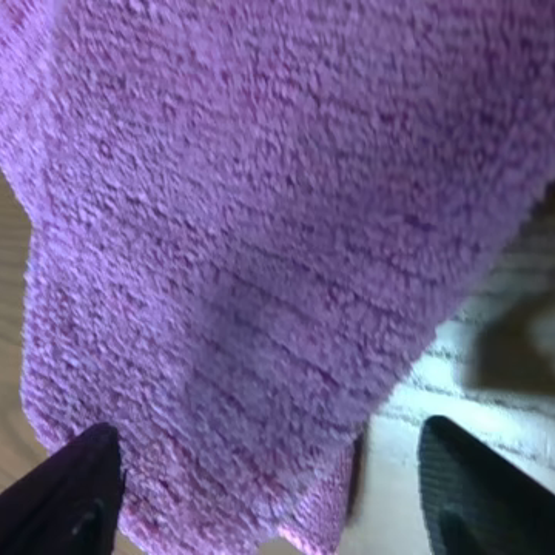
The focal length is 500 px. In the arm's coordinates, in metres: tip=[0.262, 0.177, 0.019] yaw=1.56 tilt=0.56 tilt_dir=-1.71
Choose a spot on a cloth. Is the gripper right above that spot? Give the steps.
Cloth: pixel (281, 232)
Going straight down, the gripper lands at: (333, 378)
Offset right in the image ~ -0.006 m
Offset up in the image ~ 0.039 m
Image right, in the arm's axes = (cos(yaw), sin(yaw)) = (cos(1.56), sin(1.56)) = (0.011, 1.000)
Image up, in the arm's axes = (-sin(yaw), cos(yaw)) = (-1.000, 0.011)
Move = offset right * image right + offset up * image up = -0.006 * (0.011, 1.000) + 0.039 * (-1.000, 0.011) = (-0.039, -0.006) m
Goal = tip + move = (0.262, 0.177) + (-0.039, -0.006) = (0.223, 0.171) m
Length of the move = sqrt((-0.039)**2 + (-0.006)**2) = 0.039 m
Lined up (within 0.02 m)? 0.039 >= 0.02, so no
